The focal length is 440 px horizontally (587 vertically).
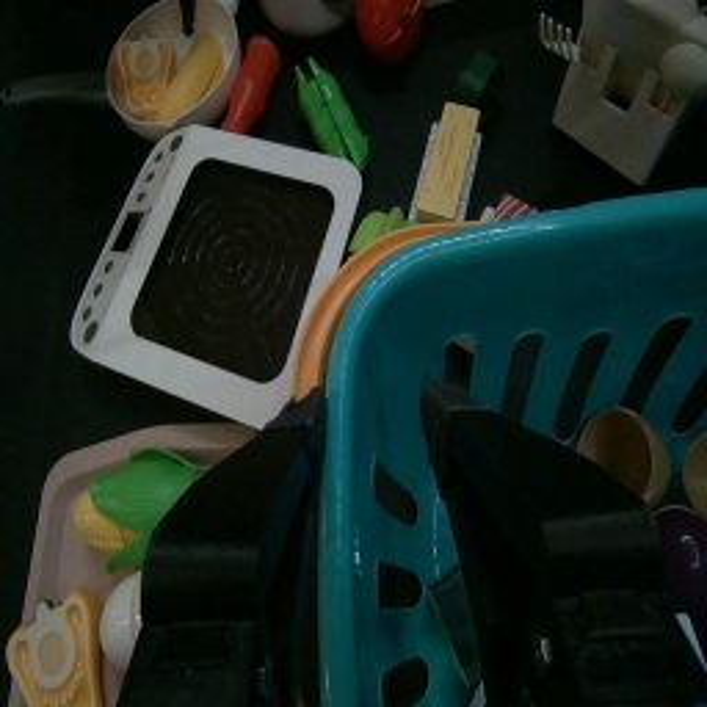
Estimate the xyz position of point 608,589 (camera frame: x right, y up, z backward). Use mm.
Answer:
(36, -26, -61)

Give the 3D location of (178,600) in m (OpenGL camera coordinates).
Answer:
(-0.025, -0.027, -0.061)

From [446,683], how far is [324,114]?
0.318 meters

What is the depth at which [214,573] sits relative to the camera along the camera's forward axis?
0.061m

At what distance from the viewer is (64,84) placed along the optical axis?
1.389ft

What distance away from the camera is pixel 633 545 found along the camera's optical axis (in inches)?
2.41

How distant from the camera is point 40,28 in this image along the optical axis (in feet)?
1.626

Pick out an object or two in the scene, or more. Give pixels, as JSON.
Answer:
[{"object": "teal basket", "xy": [526, 360]}]

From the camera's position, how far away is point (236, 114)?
1.245ft

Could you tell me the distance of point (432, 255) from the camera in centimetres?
15.5

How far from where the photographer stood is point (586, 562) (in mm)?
61

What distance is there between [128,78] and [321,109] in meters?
0.196

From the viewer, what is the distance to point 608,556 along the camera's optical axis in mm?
61
